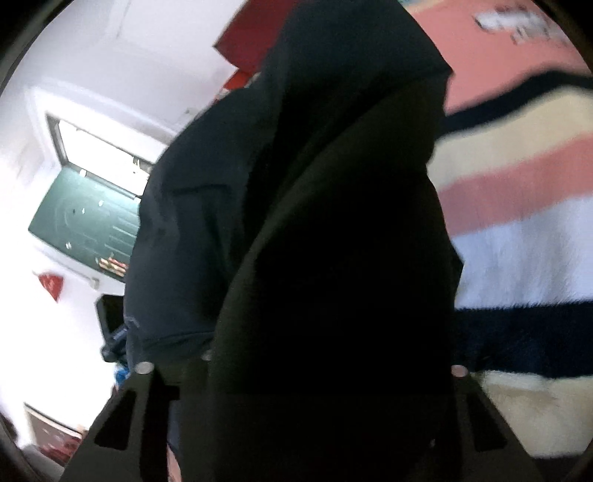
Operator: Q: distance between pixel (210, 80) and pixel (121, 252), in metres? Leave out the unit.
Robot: 1.546
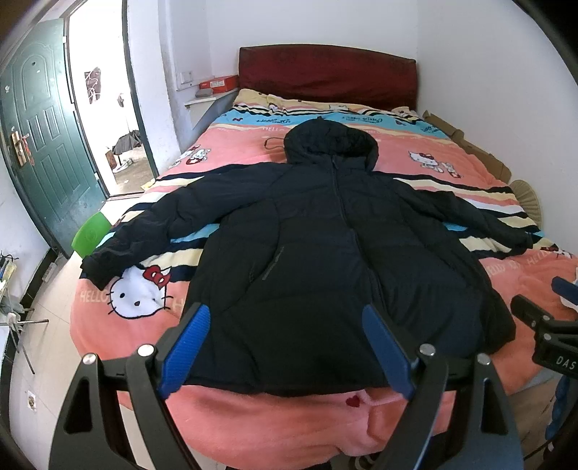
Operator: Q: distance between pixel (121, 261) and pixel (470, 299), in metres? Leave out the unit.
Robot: 0.612
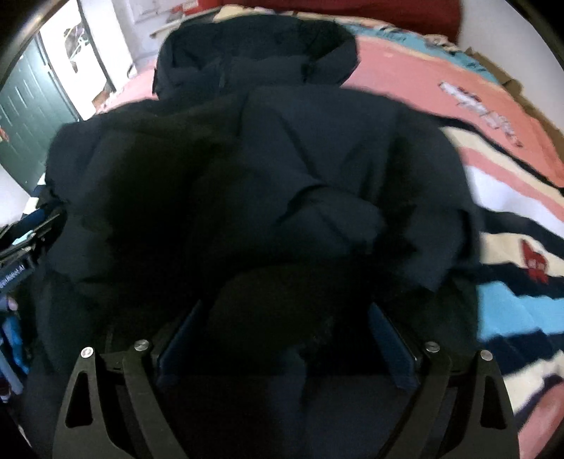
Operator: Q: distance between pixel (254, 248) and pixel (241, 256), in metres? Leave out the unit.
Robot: 0.008
